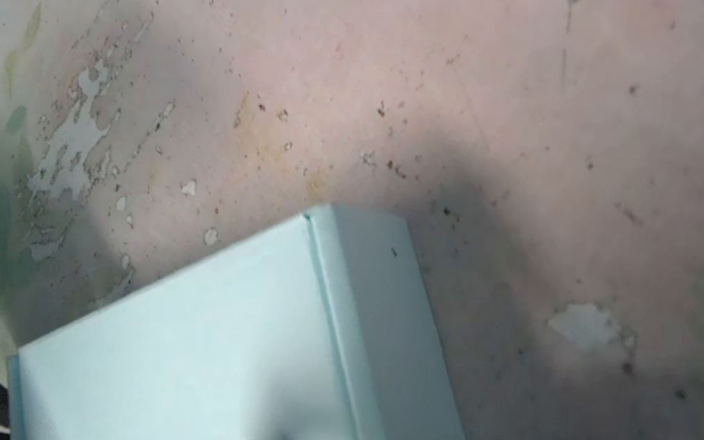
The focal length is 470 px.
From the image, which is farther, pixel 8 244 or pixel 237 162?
pixel 8 244

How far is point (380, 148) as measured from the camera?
0.469 ft

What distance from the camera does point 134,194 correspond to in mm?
210

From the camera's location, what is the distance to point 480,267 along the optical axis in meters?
0.125

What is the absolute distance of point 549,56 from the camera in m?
0.119

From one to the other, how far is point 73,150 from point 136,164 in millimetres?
58

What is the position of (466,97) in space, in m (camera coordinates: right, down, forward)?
(0.032, -0.032, 0.130)

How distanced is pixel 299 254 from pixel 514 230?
0.055 meters

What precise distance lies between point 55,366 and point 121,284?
0.194 feet

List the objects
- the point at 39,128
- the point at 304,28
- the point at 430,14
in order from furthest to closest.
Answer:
the point at 39,128 > the point at 304,28 > the point at 430,14

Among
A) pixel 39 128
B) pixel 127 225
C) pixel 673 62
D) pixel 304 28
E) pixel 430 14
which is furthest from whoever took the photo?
pixel 39 128

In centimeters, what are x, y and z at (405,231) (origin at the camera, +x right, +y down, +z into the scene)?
(1.5, 0.3, 13.4)

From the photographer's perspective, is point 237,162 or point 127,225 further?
point 127,225

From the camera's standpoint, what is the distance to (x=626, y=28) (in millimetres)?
110

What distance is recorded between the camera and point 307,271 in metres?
0.103

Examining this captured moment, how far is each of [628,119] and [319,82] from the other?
91mm

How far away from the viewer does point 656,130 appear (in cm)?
10.6

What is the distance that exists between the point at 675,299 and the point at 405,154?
0.238 feet

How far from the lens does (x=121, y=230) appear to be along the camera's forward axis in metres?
0.214

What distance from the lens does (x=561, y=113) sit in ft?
0.382

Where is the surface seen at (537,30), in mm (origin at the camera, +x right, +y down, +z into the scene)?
(48, -46, 121)

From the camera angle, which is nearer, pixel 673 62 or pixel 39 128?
pixel 673 62

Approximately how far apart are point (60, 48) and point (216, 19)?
0.433 ft
